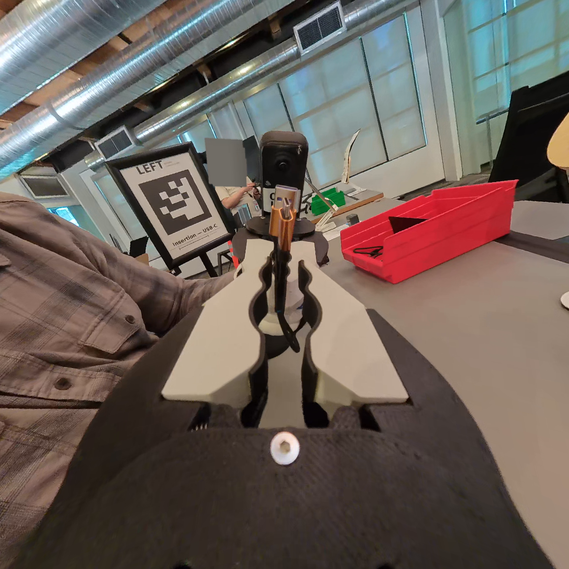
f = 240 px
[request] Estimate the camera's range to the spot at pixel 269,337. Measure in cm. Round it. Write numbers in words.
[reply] forty-four centimetres
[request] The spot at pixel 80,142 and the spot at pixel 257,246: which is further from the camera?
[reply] the spot at pixel 80,142
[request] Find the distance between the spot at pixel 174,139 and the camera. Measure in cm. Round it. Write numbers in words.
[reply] four hundred seventy-six centimetres
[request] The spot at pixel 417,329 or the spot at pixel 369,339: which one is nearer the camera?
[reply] the spot at pixel 369,339
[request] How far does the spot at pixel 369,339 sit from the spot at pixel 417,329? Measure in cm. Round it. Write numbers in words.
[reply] thirty-one centimetres
